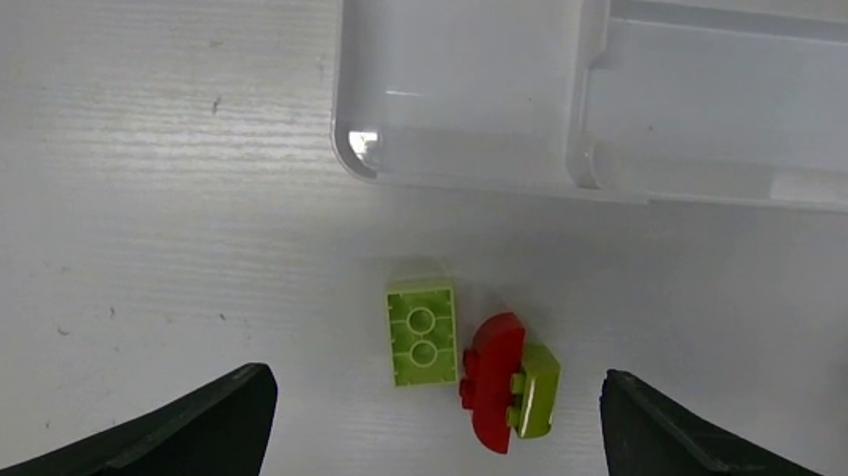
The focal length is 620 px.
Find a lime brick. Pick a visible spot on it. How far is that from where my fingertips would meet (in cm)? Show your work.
Where the fingertips would meet: at (430, 380), depth ≈ 14.9 cm
Lime brick: at (421, 331), depth ≈ 28.9 cm
Ahead = object depth - fingertip depth = 28.9 - 14.9 = 14.0 cm
Right of the fingertips ≈ -1.0 cm
Down from the fingertips ≈ -0.7 cm
Distance = sqrt(ahead^2 + right^2 + down^2) = sqrt(14.0^2 + (-1.0)^2 + (-0.7)^2) = 14.1 cm
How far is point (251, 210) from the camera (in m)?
0.289
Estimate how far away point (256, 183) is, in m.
0.287
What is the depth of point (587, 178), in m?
0.296
